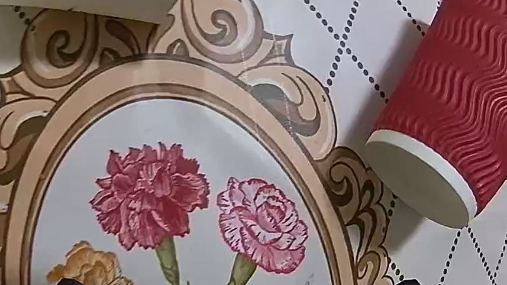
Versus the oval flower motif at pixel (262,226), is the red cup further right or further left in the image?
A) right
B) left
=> A) right
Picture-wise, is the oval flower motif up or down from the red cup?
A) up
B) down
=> B) down
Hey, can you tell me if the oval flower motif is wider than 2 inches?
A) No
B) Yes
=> A) No
